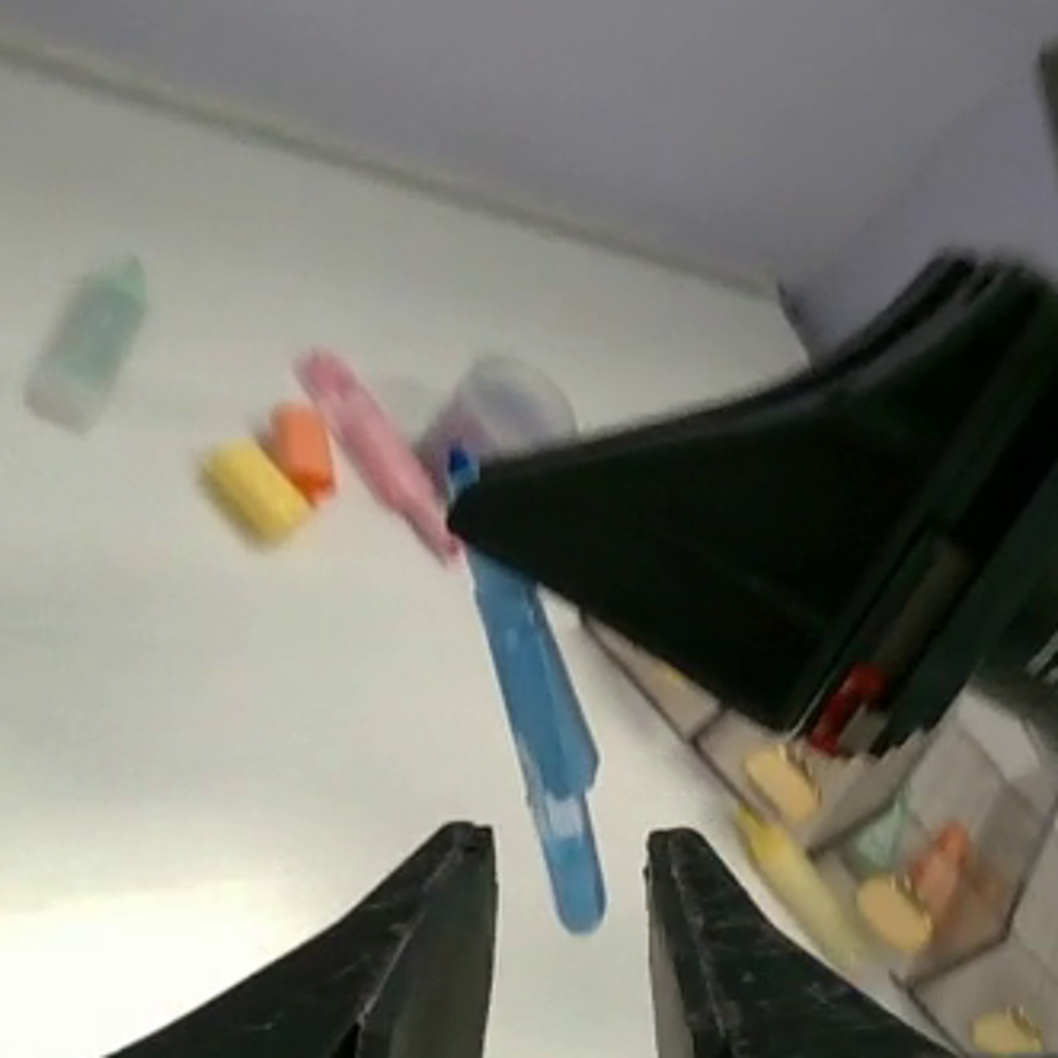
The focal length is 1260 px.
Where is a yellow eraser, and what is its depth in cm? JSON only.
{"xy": [241, 477], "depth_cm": 49.3}
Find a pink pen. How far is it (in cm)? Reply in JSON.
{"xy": [369, 439], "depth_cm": 55.6}
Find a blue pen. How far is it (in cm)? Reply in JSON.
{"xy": [548, 723], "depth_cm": 26.4}
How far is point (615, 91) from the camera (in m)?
0.768
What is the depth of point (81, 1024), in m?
0.359
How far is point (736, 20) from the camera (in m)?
0.755
